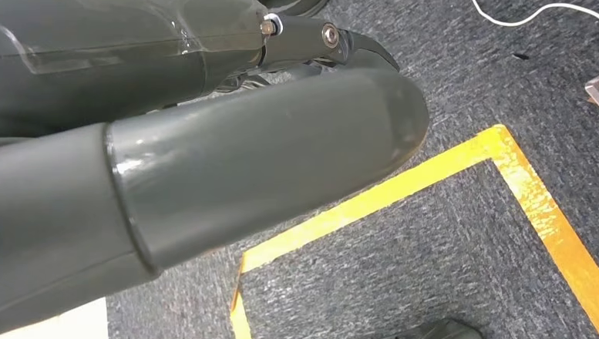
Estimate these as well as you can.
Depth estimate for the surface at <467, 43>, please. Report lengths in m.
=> 0.616 metres
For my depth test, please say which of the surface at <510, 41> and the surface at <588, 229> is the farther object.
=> The surface at <510, 41>
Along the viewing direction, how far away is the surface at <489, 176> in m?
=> 0.547 metres
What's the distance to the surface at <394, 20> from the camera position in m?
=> 0.710 metres
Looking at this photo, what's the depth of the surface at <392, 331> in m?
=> 0.570 metres
